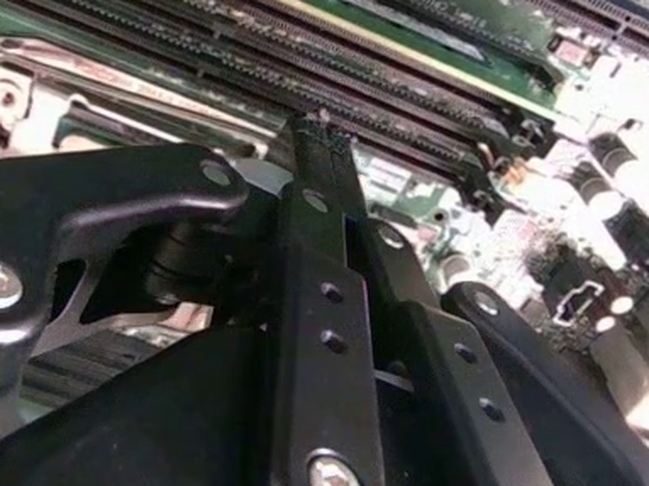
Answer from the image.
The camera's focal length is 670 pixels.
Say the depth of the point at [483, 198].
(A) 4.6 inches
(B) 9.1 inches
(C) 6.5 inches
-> C
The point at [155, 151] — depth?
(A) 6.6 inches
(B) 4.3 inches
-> B
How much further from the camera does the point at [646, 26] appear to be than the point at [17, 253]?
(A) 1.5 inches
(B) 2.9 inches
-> B
